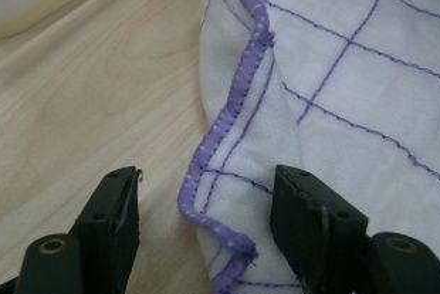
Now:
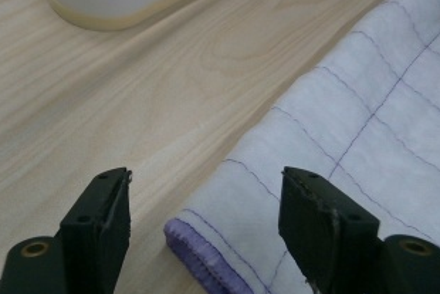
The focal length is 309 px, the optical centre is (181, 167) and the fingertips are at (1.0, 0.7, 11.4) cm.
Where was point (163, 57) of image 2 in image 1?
[58, 67]
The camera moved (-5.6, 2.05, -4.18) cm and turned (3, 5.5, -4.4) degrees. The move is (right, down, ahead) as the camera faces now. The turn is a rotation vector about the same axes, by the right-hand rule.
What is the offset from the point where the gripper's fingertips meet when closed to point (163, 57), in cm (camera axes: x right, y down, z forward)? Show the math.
Match in image 1: (58, 67)
Lens distortion: small
Corrected for the turn = (58, 67) rotated by (-3, -5.5, 4.4) degrees = (32, 70)
Parallax in x = 32 - 163 = -131 px
Pixels from centre = 32 - 181 = -149 px
Depth = (focal length * move right - pixels from centre * move ahead) / parallax = (309 * (-5.6) - (-149) * (-4.18)) / (-131) = (-1730.4 - 622.82) / (-131) = -2353.22 / (-131) = 18.0 cm
Right of the camera = (x - centre x) * depth / focal length = (163 - 181) * 18.0 / 309 = -1.0 cm
Down from the camera = (y - centre y) * depth / focal length = (57 - 167) * 18.0 / 309 = -6.4 cm
From the fingertips = (right, down, depth) - fingertips = (-1.0, -6.4, 18.0) - (1.0, 0.7, 11.4) = (-2.0, -7.1, 6.6) cm
Between the fingers? no
